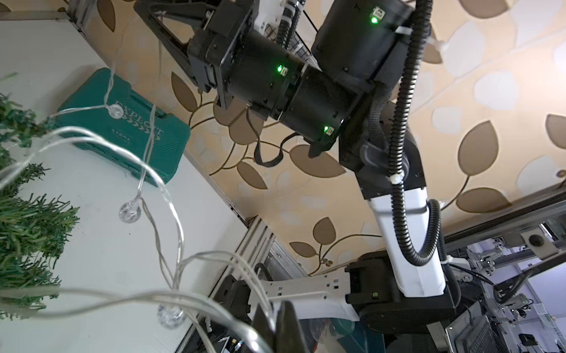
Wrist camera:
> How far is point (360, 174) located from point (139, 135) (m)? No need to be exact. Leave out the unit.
0.53
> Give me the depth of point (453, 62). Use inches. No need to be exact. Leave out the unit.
20
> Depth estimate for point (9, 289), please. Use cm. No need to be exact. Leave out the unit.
22
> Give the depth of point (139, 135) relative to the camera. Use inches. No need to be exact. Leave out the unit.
23
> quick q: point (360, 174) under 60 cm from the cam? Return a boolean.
true
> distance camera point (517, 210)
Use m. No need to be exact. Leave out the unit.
0.58
